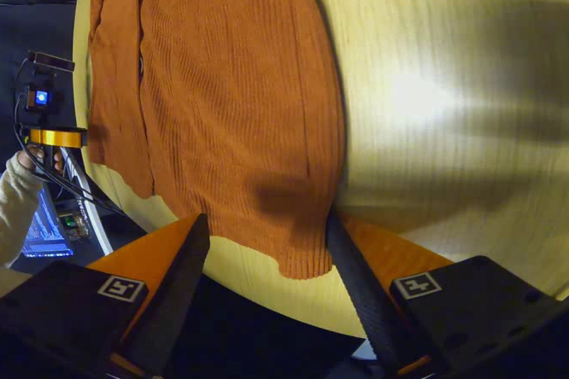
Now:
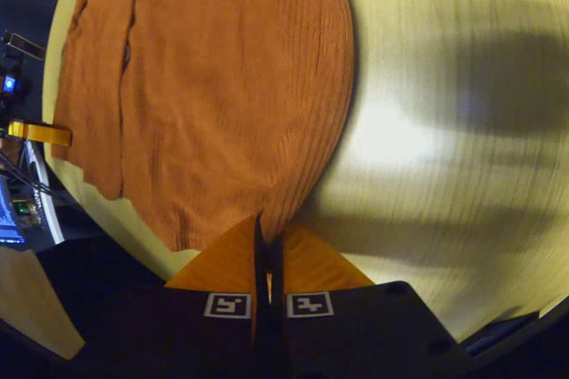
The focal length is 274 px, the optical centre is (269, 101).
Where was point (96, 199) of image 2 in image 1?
[132, 199]
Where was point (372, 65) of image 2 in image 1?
[339, 51]
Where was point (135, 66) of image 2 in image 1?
[149, 74]
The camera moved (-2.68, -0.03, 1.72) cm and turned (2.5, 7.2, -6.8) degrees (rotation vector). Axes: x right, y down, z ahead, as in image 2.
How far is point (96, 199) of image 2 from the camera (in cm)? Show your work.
Same point in image 1: (132, 199)
Lens distortion: too large to triangulate
Estimated depth ≈ 28.9 cm
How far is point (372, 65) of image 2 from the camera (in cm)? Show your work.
Same point in image 1: (339, 51)
Lens distortion: too large to triangulate
Estimated depth ≈ 12.0 cm
